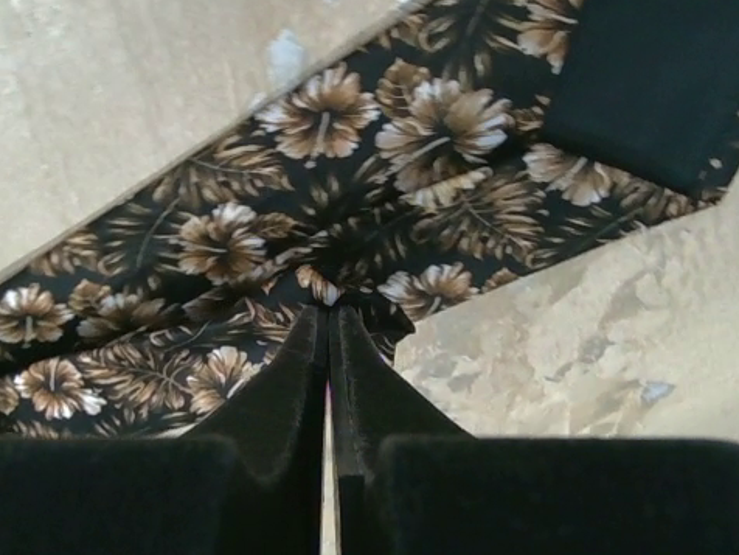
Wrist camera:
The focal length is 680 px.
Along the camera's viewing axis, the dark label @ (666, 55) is 15cm out.
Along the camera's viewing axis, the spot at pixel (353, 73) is 14cm out.
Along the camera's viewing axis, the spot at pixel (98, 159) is 16cm out.
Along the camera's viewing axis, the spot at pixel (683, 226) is 18cm out.
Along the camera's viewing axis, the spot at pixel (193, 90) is 15cm out.
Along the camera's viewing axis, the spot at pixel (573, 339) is 20cm out.
